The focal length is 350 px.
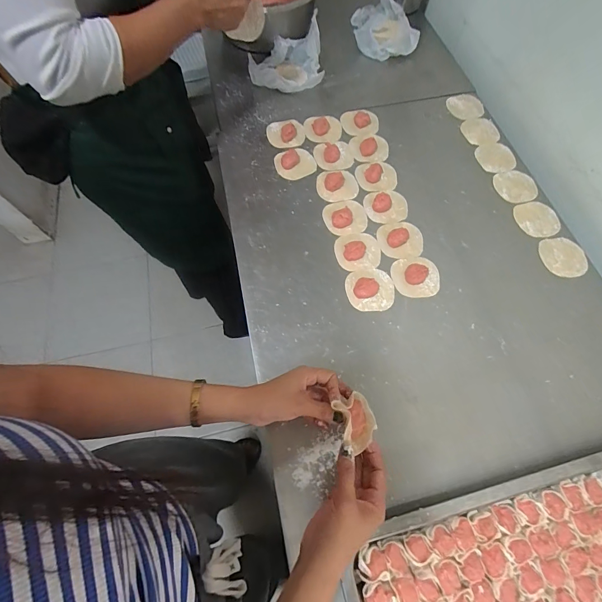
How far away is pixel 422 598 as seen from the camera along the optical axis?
39.6 centimetres

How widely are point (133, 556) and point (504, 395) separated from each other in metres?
0.495

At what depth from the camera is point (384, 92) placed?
2.910 ft

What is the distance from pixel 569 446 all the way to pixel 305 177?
23.88 inches

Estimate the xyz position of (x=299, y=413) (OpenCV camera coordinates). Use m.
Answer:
(-0.001, 0.129, 0.412)

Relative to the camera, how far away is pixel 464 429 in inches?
19.87

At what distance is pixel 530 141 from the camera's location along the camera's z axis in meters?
0.694

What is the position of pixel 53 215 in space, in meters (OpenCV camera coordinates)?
(-1.065, -0.376, 1.516)

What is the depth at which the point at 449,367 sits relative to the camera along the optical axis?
53.1 centimetres

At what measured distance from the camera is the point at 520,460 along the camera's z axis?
482 millimetres

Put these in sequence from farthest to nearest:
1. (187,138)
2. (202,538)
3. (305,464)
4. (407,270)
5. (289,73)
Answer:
(289,73)
(187,138)
(407,270)
(305,464)
(202,538)

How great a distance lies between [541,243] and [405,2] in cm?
70.2

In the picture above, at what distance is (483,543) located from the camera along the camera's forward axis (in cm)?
41.4

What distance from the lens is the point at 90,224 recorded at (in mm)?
1533

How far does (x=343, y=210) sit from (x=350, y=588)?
0.523 m

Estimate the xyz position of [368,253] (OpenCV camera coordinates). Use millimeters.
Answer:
(120, -86, 600)

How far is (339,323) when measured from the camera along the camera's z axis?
1.814 feet

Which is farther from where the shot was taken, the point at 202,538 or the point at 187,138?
the point at 187,138

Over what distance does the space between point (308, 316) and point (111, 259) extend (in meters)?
1.287

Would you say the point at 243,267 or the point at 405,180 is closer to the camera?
the point at 243,267

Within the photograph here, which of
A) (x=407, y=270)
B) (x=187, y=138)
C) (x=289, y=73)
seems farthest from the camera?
(x=289, y=73)

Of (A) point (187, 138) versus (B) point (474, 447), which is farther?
(A) point (187, 138)

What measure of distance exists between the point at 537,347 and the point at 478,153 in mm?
402
